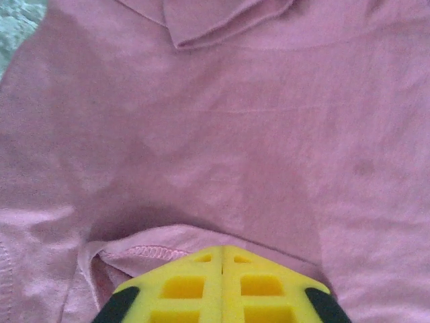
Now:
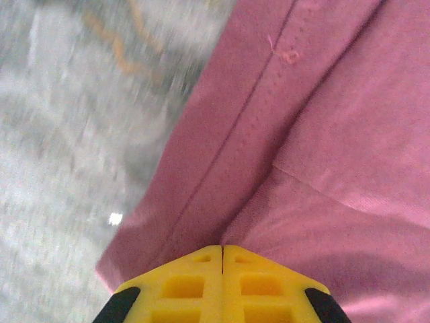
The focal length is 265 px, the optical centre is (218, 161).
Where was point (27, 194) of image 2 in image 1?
out of view
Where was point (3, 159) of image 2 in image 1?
out of view
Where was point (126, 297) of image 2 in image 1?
on the gripper
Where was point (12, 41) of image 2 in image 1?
out of view
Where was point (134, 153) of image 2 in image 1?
out of view
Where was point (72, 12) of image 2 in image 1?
out of view
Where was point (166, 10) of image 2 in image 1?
out of view
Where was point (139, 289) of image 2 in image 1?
on the gripper
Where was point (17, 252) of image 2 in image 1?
out of view
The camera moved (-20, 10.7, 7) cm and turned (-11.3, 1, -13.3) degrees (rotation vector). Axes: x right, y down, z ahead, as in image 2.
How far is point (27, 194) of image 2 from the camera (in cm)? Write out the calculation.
Same point in image 1: out of view, so can't triangulate
Estimated depth ≈ 8.9 cm
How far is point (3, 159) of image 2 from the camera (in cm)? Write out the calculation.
Same point in image 1: out of view, so can't triangulate
Estimated depth ≈ 8.5 cm
